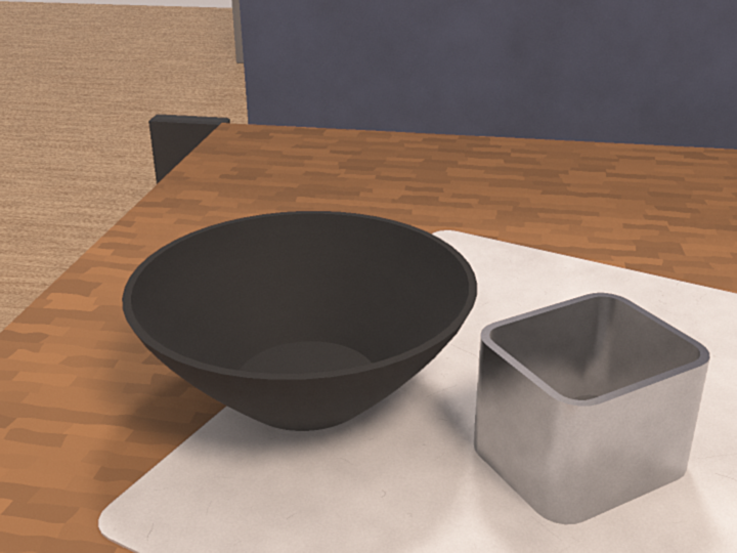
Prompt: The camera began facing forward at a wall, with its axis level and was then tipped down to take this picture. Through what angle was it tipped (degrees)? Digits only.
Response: 28

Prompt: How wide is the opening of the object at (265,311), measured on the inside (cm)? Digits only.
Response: 14.2

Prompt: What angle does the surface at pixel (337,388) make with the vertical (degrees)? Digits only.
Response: 29

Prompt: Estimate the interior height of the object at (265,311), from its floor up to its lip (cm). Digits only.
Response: 5.1

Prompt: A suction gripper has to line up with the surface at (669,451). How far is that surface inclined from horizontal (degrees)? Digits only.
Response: 90

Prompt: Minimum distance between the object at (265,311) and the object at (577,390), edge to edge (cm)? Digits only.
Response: 0.7

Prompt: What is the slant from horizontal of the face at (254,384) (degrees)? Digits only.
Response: 66

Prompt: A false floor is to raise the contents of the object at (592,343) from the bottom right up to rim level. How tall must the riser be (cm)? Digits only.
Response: 5.0

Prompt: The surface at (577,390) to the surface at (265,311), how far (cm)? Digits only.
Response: 15.2

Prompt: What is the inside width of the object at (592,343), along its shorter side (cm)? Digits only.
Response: 5.5

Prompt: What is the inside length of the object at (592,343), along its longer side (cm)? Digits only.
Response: 6.5

